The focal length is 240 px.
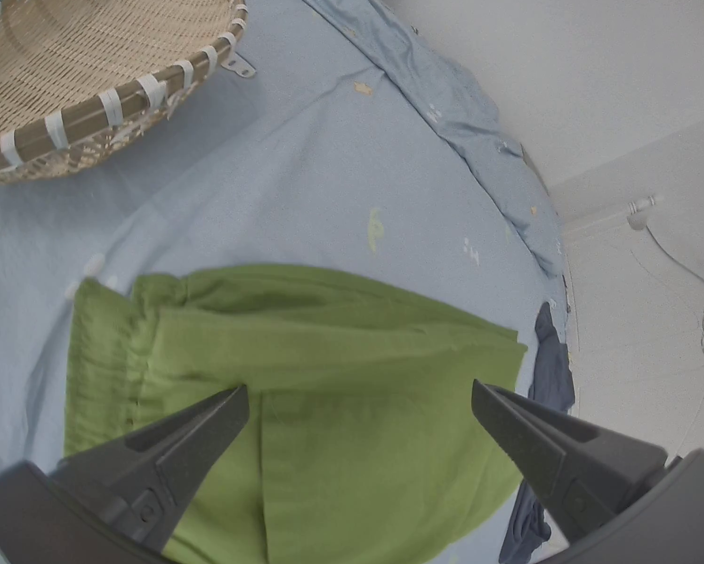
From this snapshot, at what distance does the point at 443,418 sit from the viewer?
0.203m

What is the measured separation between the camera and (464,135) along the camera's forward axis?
0.424 m

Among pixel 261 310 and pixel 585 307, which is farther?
pixel 585 307

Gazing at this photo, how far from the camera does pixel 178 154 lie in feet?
0.475

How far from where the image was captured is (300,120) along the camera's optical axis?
21.9 cm

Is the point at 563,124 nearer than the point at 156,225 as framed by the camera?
No

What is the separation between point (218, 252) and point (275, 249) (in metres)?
0.043

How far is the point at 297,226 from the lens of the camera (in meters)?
0.196

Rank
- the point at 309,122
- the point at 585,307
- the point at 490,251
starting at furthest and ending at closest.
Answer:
the point at 585,307, the point at 490,251, the point at 309,122

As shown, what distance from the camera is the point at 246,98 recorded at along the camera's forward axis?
0.187 metres

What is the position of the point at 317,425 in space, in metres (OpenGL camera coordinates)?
(-0.021, -0.088, -0.138)

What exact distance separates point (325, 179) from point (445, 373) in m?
0.222

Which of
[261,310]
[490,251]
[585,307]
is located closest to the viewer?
[261,310]

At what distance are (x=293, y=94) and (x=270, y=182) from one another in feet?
0.422

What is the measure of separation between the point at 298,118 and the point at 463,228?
0.291 metres

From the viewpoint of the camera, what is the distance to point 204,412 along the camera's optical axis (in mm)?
67

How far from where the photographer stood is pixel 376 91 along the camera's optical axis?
32.5 centimetres

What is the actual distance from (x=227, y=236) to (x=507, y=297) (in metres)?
0.470

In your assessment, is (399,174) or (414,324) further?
(399,174)

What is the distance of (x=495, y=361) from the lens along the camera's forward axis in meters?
0.287

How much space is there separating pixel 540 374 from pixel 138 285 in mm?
666

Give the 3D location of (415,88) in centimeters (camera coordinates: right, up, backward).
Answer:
(12.1, 37.2, -37.9)

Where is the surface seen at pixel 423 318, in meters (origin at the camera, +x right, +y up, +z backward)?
(0.075, -0.039, -0.251)
